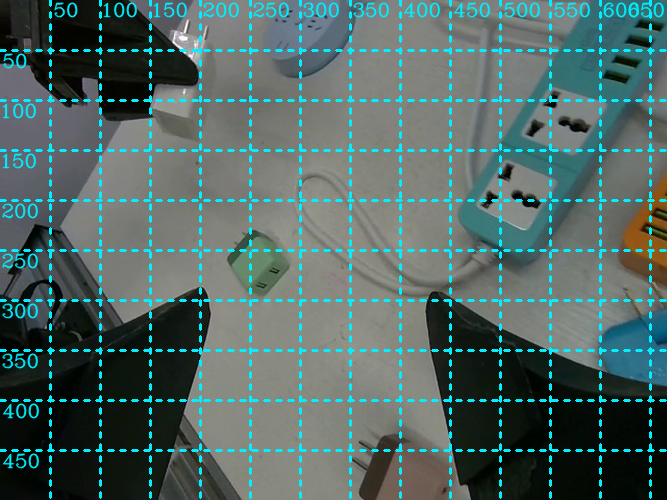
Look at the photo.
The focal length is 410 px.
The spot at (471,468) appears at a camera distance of 10.4 cm.
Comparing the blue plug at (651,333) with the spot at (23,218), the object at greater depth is the spot at (23,218).
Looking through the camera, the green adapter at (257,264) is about 35.8 cm away.
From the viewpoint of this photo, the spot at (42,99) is 61.5 cm away.
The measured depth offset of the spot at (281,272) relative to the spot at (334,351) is 4.9 cm.
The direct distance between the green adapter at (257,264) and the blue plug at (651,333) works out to 27.6 cm.
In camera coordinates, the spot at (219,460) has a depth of 34.8 cm.
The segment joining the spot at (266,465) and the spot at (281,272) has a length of 15.9 cm.
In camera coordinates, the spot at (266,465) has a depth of 32.2 cm.
